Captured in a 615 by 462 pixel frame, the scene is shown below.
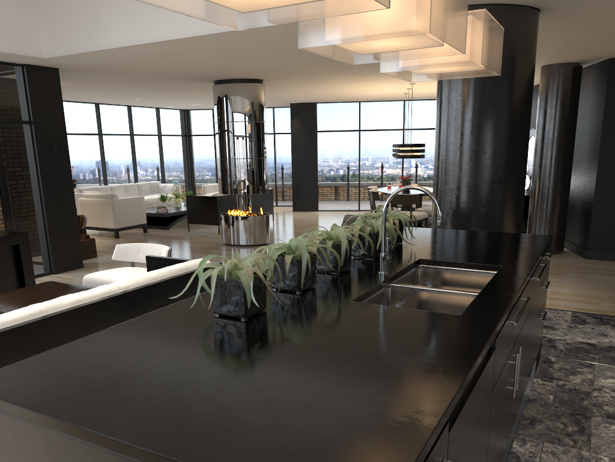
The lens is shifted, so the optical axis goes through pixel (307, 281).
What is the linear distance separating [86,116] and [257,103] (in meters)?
5.67

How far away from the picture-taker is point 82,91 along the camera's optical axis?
9874 mm

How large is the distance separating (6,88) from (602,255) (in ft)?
27.3

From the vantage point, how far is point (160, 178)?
47.6 feet

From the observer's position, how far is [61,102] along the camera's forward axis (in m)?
7.19

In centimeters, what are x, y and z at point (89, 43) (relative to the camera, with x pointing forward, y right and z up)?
(594, -245, 267)

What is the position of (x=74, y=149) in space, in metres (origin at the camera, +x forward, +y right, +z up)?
(12.05, -5.30, 3.01)

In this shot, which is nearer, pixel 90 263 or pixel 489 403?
pixel 489 403

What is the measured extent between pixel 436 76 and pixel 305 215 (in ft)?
33.1

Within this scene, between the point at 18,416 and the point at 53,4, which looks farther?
the point at 53,4

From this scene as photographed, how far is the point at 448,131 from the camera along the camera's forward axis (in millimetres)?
4556

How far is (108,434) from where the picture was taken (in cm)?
114

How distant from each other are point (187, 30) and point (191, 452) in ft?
17.0

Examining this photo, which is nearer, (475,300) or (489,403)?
(489,403)

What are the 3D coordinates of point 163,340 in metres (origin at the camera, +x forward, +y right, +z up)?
(1.69, -0.46, -0.19)

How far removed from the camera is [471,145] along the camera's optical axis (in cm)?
451

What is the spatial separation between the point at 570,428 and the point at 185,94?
33.1ft

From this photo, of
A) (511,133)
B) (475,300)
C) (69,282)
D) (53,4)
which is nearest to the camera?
(475,300)

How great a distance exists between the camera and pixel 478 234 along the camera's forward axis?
3565mm

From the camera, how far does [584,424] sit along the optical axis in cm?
278

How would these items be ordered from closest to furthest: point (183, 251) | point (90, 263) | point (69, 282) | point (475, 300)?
point (475, 300) → point (69, 282) → point (90, 263) → point (183, 251)

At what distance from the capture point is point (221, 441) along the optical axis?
1103 millimetres

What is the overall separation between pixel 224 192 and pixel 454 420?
8.18 meters
